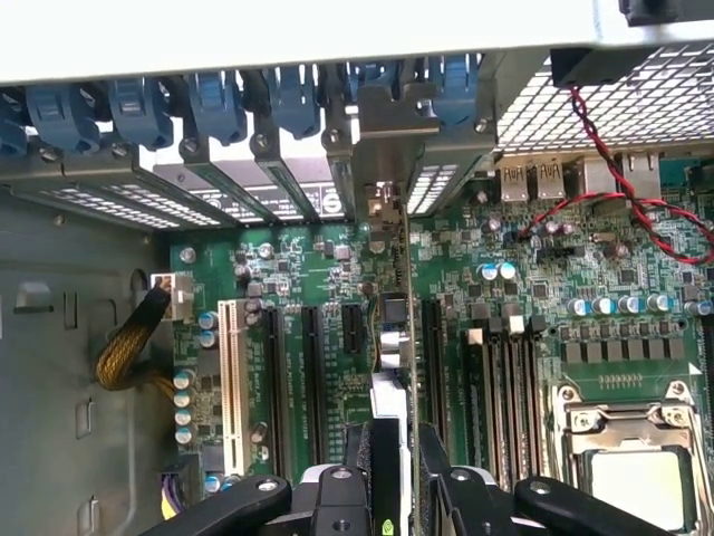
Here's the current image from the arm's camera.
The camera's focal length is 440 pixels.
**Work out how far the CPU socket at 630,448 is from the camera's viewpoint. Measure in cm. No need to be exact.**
roughly 22 cm

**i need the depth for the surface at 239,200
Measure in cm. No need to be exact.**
roughly 18 cm

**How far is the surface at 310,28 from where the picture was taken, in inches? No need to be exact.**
roughly 3 in

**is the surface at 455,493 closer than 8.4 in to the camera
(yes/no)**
yes

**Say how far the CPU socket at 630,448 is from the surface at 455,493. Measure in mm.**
roughly 168 mm

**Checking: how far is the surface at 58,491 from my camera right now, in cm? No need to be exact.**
roughly 15 cm

